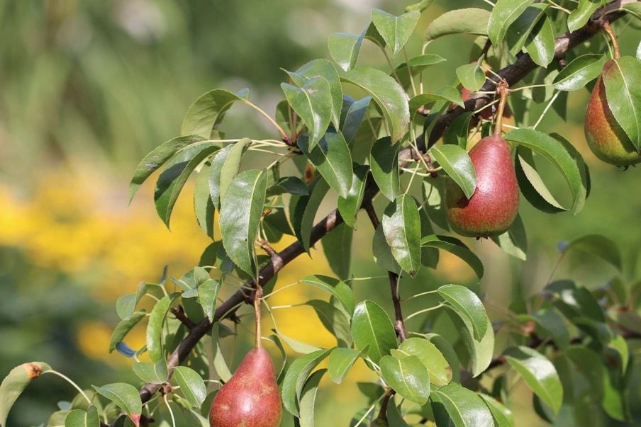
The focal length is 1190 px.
Straight-line distance, the pear stem at (500,106) to the red pear at (248,404): 0.302 m.
Measured point to point, point (503,210) and the leaf at (242,216) are 0.199 m apart.
The distance from the camera to the leaf at (242,216) is 0.889 m.
